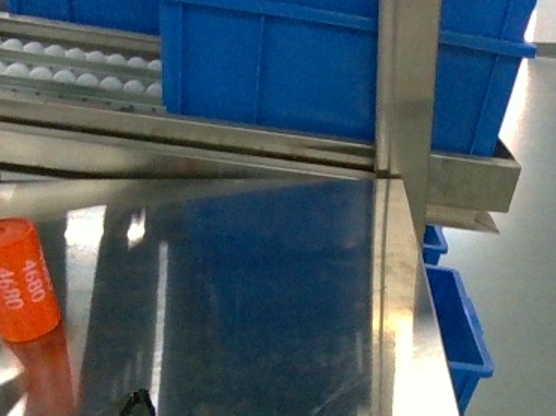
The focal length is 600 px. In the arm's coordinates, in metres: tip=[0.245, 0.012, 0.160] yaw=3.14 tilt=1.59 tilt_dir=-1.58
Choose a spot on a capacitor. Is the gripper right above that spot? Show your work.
Capacitor: at (15, 280)
Going straight down, the gripper lands: below the image
Error right in the image ≈ -0.243 m
Error up in the image ≈ 0.292 m
Image right, in the arm's axes = (cos(yaw), sin(yaw)) = (cos(3.14), sin(3.14)) = (-1.000, 0.002)
Image up, in the arm's axes = (-sin(yaw), cos(yaw)) = (-0.002, -1.000)
Move = error right × image right + error up × image up = -0.243 × (-1.000, 0.002) + 0.292 × (-0.002, -1.000) = (0.242, -0.292) m
New position = tip + move = (0.245, 0.012) + (0.242, -0.292) = (0.487, -0.280) m
Distance to move = √(0.242² + (-0.292)²) = 0.379 m
Lined up (within 0.02 m)? 0.379 ≥ 0.02, so no
